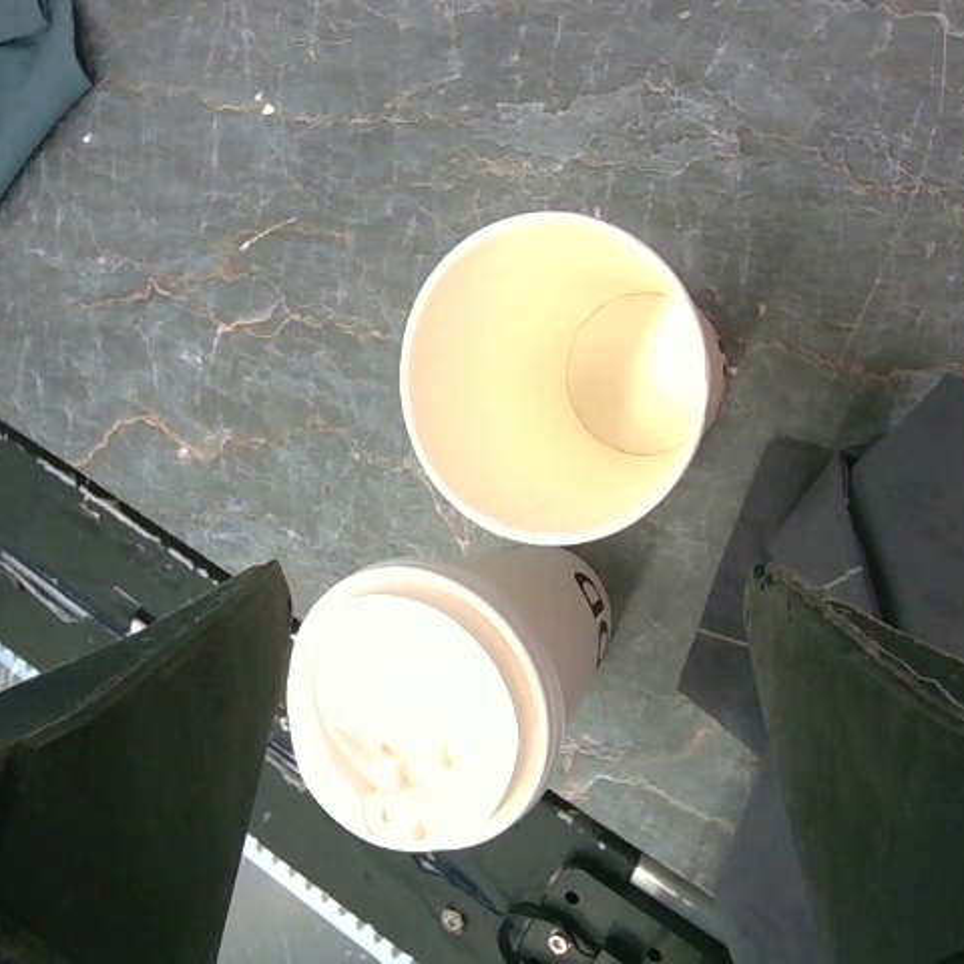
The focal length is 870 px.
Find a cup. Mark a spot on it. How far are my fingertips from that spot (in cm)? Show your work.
Where the fingertips would meet: at (514, 583), depth: about 15.0 cm
Cup: at (448, 651), depth: about 24.5 cm
Ahead = object depth - fingertip depth = 24.5 - 15.0 = 9.5 cm
Right of the fingertips: about -2.0 cm
Down from the fingertips: about 3.0 cm
Straight-line distance = sqrt(ahead^2 + right^2 + down^2) = sqrt(9.5^2 + (-2.0)^2 + 3.0^2) = 10.2 cm
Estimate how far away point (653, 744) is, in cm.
35.3
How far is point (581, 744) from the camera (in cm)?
36.6
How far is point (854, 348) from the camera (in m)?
0.30
